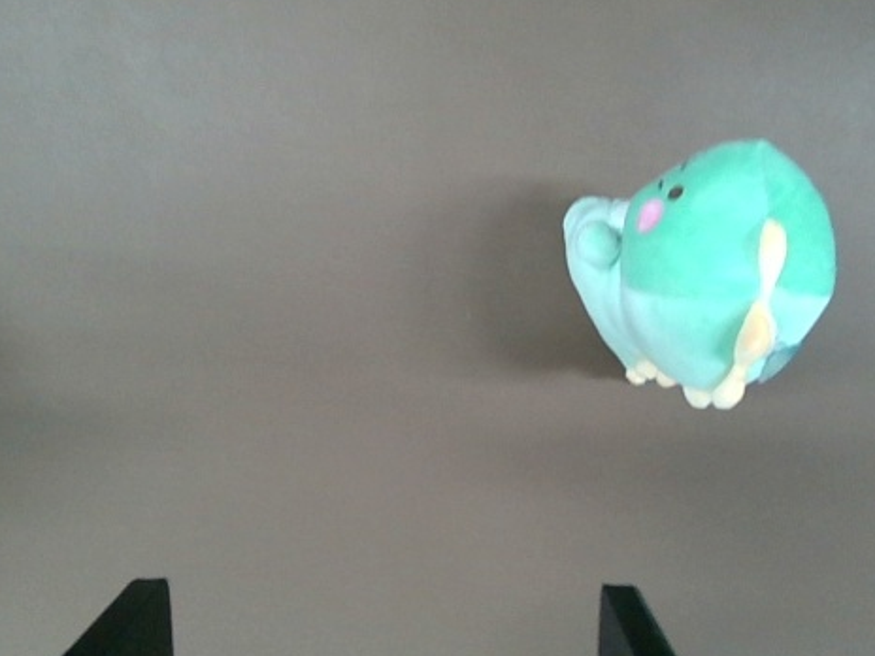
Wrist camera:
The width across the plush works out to 113 mm.
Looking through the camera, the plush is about 344 mm away.
